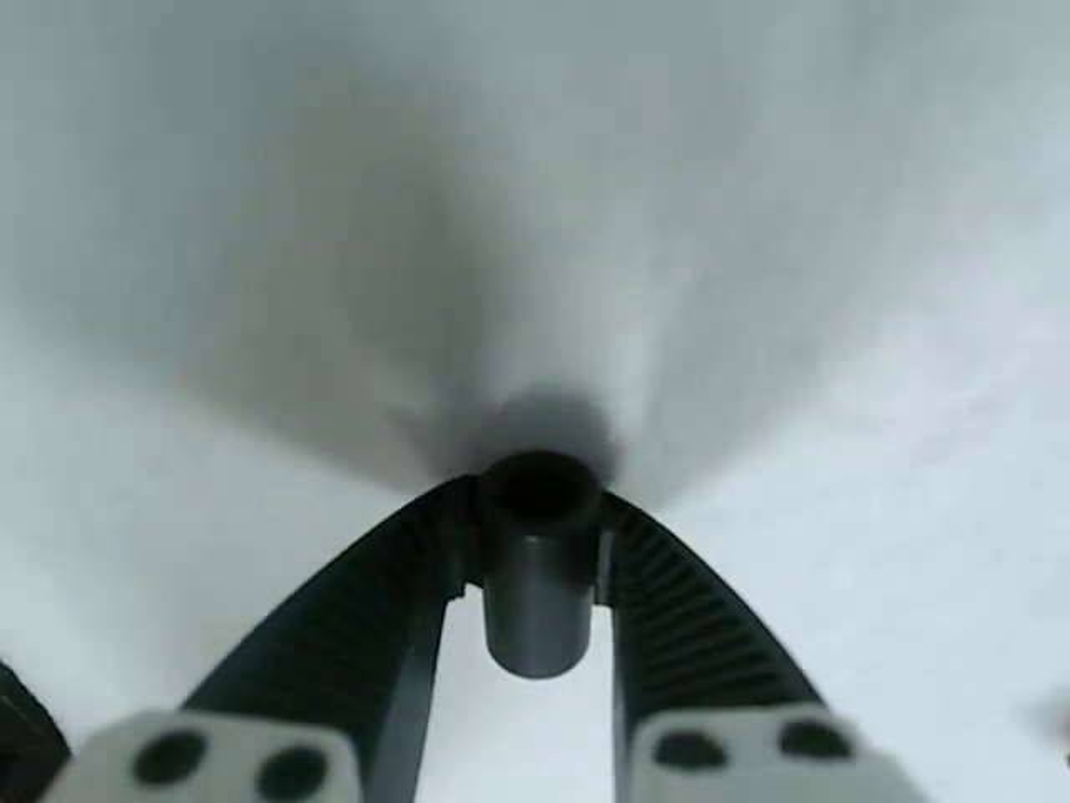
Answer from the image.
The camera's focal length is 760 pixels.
Input: Where along the depth axis is the black sleeve at <539, 571>, counting from the camera (inches)? A rough figure will do.
Output: 5
